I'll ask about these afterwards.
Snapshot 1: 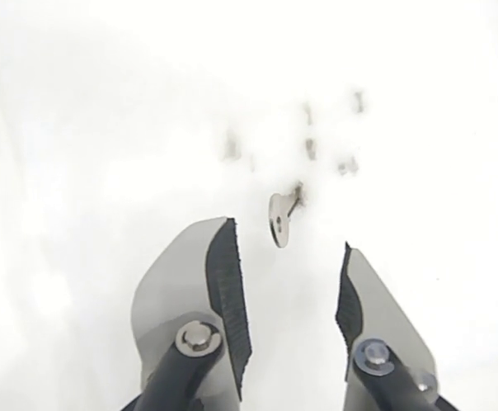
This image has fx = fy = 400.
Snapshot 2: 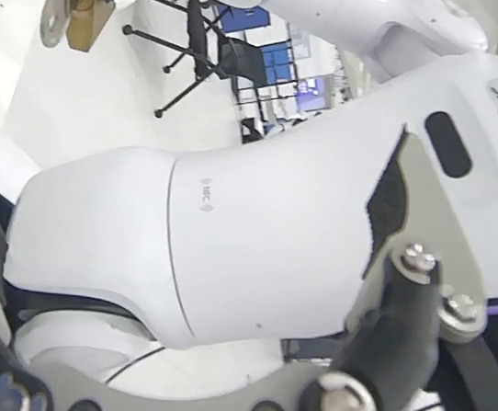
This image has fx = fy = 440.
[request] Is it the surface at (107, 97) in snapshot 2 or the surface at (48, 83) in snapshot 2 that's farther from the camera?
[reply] surface at (107, 97) in snapshot 2
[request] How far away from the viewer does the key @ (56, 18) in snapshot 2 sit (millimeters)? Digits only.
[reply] 110
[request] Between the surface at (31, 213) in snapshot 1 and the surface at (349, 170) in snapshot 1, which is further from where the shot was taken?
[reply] surface at (349, 170) in snapshot 1
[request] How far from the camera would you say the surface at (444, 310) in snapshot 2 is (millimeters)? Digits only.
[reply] 89
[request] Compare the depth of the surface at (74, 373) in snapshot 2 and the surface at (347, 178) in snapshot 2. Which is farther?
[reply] surface at (347, 178) in snapshot 2
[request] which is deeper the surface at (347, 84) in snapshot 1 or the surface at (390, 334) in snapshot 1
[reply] surface at (347, 84) in snapshot 1
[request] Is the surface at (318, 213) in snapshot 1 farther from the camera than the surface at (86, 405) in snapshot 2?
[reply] yes
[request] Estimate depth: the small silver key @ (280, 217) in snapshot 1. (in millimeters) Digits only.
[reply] 162
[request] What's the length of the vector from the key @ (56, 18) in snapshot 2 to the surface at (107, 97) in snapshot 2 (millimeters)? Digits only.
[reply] 2224
